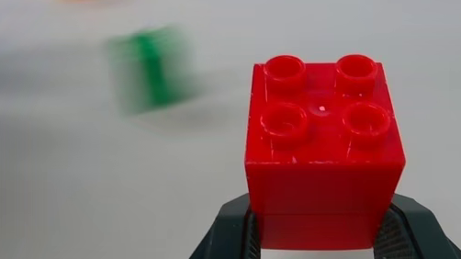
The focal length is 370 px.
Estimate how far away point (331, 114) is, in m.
0.079
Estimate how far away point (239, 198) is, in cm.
9.0
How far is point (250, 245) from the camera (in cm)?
7.4
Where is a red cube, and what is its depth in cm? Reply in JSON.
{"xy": [324, 161], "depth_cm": 7.2}
